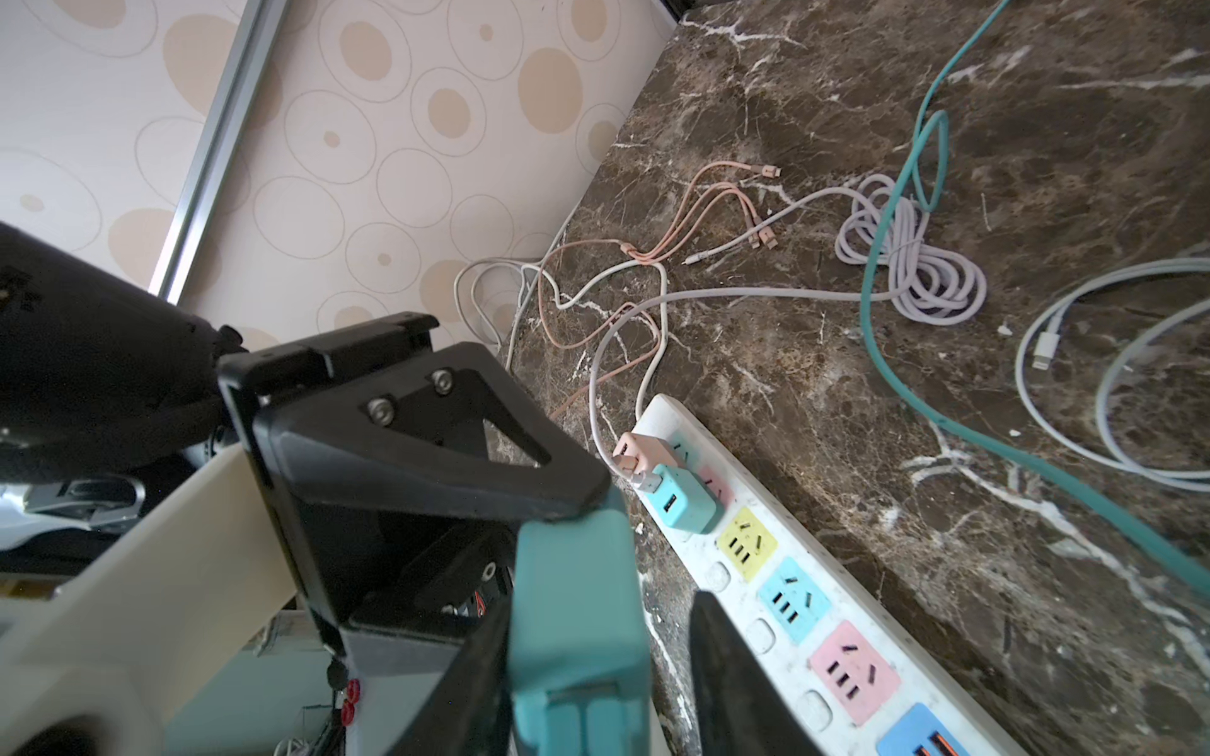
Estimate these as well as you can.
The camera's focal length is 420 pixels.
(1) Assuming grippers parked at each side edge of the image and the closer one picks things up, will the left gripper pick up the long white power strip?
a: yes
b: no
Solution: b: no
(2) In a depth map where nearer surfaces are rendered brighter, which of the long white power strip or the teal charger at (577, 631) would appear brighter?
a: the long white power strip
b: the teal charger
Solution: b: the teal charger
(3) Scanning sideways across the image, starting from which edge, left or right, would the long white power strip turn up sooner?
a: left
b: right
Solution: b: right
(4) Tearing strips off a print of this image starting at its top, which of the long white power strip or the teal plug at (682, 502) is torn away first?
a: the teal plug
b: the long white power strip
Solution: a: the teal plug
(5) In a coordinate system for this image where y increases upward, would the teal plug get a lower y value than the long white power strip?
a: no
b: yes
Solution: a: no
